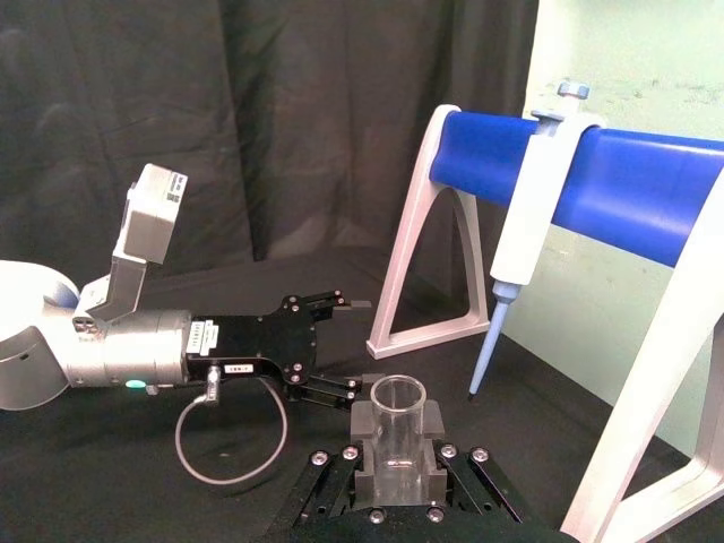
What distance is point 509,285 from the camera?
0.327 metres

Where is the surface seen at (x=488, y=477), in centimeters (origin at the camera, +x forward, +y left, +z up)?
(12.9, -3.7, -6.0)

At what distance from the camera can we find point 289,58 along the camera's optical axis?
678 millimetres

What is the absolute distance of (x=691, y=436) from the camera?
67.3 centimetres

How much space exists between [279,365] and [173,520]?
0.463 ft

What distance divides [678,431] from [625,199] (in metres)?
0.609

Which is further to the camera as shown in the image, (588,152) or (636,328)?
(636,328)

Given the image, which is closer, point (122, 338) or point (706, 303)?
point (706, 303)

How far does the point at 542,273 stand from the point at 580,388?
435 millimetres

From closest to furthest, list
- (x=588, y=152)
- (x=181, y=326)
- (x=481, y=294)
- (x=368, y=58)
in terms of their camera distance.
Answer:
(x=588, y=152), (x=181, y=326), (x=481, y=294), (x=368, y=58)

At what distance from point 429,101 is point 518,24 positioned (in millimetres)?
176

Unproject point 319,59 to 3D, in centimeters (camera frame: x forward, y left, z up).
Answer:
(69.4, 6.5, 33.4)

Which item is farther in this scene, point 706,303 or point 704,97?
point 704,97

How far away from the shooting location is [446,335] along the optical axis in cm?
55.2

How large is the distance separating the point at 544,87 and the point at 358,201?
1.268 ft

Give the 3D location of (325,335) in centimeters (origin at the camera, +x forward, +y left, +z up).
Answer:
(56.9, 4.6, -8.0)

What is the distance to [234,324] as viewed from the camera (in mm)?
352

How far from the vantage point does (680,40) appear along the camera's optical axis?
1.923ft

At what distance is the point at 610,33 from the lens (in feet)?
2.177

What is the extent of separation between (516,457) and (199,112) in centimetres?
60.2

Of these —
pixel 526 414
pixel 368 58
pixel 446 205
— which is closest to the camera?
pixel 526 414

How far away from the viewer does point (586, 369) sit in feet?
2.700

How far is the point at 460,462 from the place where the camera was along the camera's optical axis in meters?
0.137
